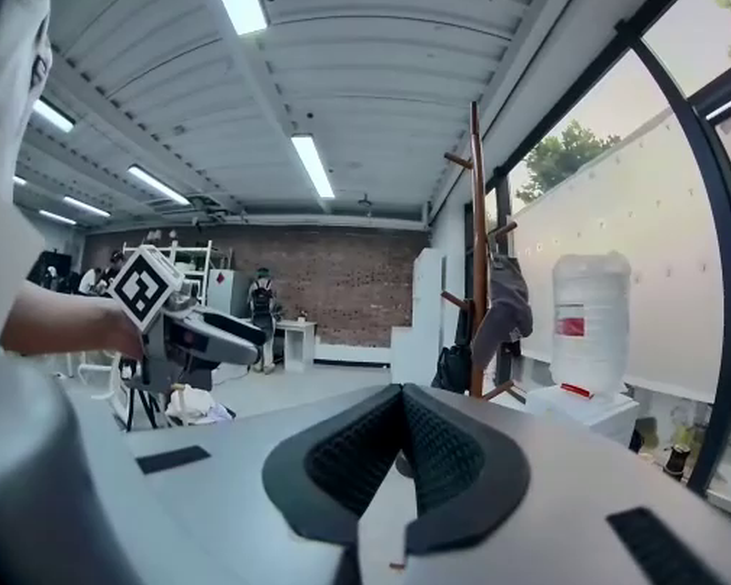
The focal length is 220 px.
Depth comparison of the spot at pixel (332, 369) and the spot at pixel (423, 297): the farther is the spot at pixel (332, 369).
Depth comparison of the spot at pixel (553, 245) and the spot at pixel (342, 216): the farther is the spot at pixel (342, 216).
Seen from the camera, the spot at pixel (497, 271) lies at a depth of 1.3 feet.
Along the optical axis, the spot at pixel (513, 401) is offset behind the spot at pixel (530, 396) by 2.6 feet.
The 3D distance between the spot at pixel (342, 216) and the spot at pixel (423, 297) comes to 7.1 feet.
